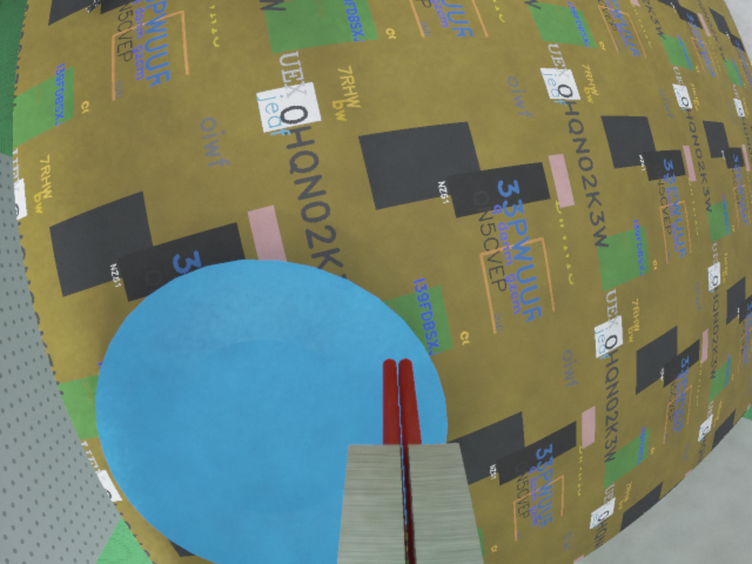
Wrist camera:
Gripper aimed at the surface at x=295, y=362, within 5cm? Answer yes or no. No.
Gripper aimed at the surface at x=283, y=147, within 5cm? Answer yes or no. No.
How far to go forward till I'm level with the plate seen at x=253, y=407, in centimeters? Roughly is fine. 4cm in the pointing direction.
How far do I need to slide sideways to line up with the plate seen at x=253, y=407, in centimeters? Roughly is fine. 9cm left to line up with the plate seen at x=253, y=407.
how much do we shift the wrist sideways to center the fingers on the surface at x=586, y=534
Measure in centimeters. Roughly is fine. That's 24cm right.
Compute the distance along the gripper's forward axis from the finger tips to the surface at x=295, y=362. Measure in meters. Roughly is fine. 0.05m from the fingertips.
